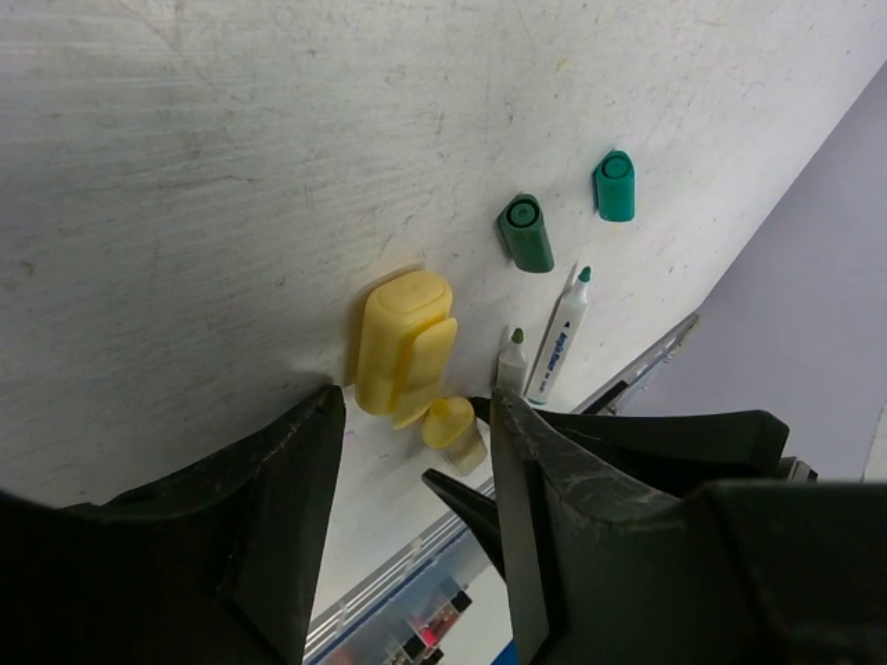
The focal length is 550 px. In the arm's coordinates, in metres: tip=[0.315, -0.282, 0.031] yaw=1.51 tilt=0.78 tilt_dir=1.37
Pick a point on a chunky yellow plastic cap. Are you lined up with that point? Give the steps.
Chunky yellow plastic cap: pixel (402, 340)
Going straight down, the gripper lands at: (413, 398)
Gap right in the picture ≈ 0.000 m
Gap up in the picture ≈ 0.026 m
Picture right, in the arm's axes = (cos(yaw), sin(yaw)) = (cos(1.51), sin(1.51)) = (0.061, 0.998)
Picture up, in the arm's axes = (-sin(yaw), cos(yaw)) = (-0.998, 0.061)
Move = gap right · picture right + gap up · picture up = 0.000 · (0.061, 0.998) + 0.026 · (-0.998, 0.061) = (-0.026, 0.002) m
Goal = tip + move = (0.315, -0.282) + (-0.026, 0.002) = (0.289, -0.280) m
Length of the move = √((-0.026)² + 0.002²) = 0.026 m
Lined up (within 0.02 m)? 0.026 ≥ 0.02, so no
